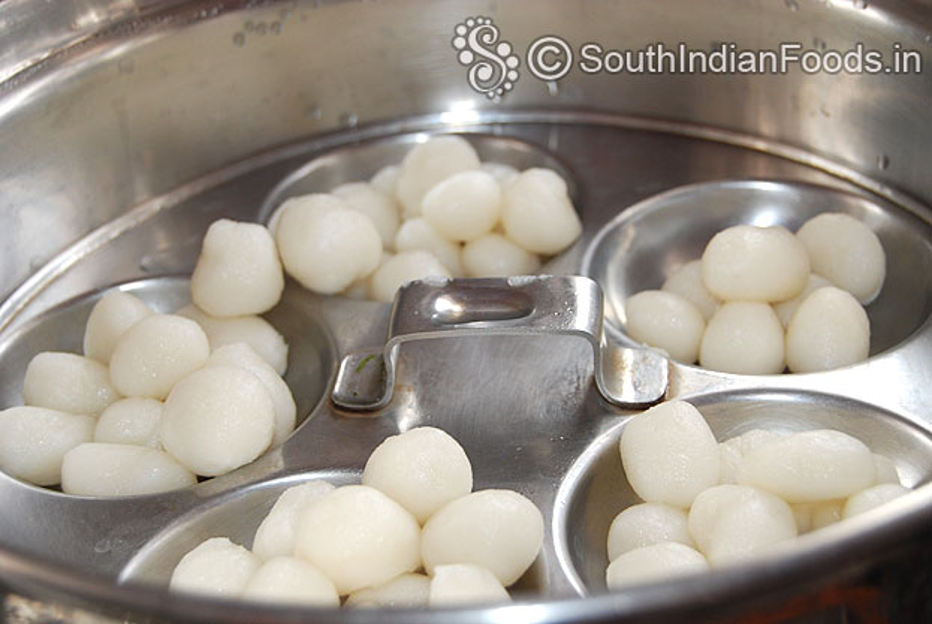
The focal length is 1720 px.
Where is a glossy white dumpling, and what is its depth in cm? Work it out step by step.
Location: (810, 466)
Endpoints: (738, 470), (872, 464)
Size in the image = sqrt((872 - 738)^2 + (470 - 464)^2) = 134 px
Real size ≈ 2.6 cm
Depth = focal length * real size / size in the image = 1720 * 2.6 / 134 = 33.4 cm
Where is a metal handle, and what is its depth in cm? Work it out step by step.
Location: (500, 317)
Endpoints: (341, 362), (658, 353)
Size in the image = sqrt((658 - 341)^2 + (362 - 353)^2) = 317 px
Real size ≈ 6.9 cm
Depth = focal length * real size / size in the image = 1720 * 6.9 / 317 = 37.4 cm
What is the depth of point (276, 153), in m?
0.471
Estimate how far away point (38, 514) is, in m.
0.363
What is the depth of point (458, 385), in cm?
39.0
